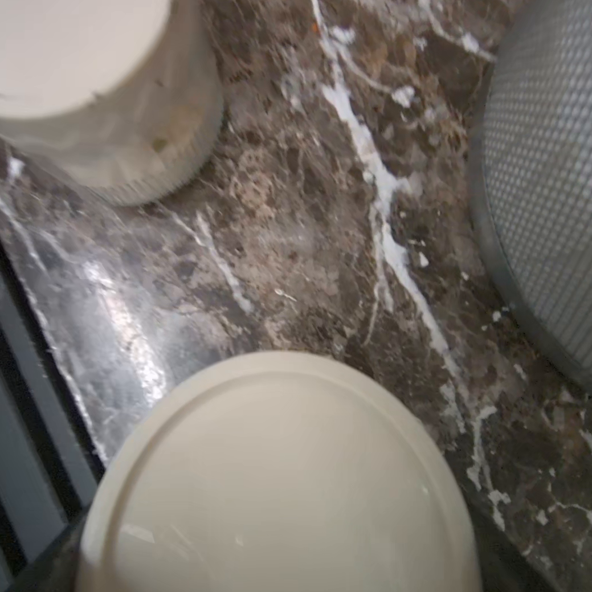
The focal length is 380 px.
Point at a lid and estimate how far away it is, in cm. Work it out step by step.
Pixel: (277, 521)
Edge pixels: (96, 497), (461, 497)
Size in the image = 461 - 96 = 365 px
Real size ~ 7.6 cm
Depth = focal length * real size / size in the image = 380 * 7.6 / 365 = 7.9 cm
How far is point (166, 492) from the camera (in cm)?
8.0
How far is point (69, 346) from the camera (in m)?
0.168
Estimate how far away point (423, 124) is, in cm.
17.5
